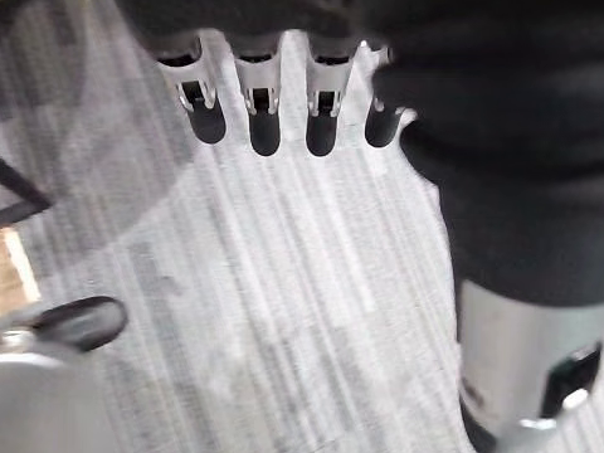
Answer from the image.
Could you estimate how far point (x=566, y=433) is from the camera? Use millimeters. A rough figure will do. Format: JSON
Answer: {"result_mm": 685}
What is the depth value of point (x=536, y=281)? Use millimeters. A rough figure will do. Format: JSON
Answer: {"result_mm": 75}
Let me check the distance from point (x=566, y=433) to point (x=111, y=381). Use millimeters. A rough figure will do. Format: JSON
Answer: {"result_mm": 796}
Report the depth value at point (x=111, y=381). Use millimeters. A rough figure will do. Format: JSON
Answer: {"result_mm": 561}
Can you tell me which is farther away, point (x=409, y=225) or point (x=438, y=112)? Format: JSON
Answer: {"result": "point (x=409, y=225)"}
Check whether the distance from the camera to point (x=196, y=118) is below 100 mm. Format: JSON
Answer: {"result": false}
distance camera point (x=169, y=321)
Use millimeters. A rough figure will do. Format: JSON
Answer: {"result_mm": 586}
